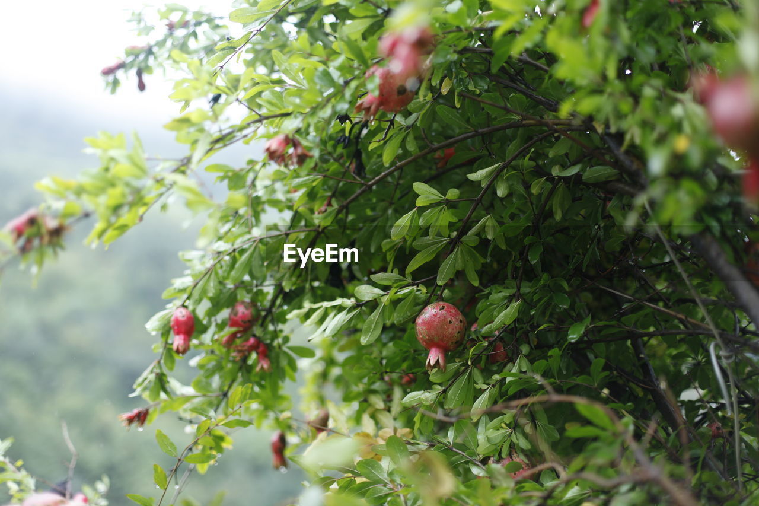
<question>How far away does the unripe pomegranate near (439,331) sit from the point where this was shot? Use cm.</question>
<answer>58.0</answer>
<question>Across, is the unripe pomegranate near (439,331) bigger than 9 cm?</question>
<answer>Nope.</answer>
